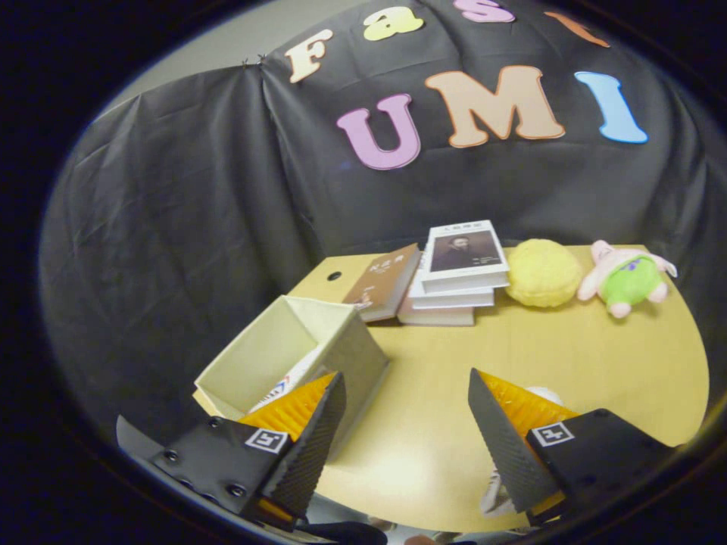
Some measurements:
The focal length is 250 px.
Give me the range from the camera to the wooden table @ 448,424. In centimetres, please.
28.1 centimetres
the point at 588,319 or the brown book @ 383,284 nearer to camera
The point at 588,319
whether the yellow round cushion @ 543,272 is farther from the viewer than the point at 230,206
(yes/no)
No
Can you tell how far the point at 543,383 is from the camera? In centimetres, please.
26.4 centimetres
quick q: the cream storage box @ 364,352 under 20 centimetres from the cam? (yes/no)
No
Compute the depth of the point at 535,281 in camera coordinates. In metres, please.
0.372 metres
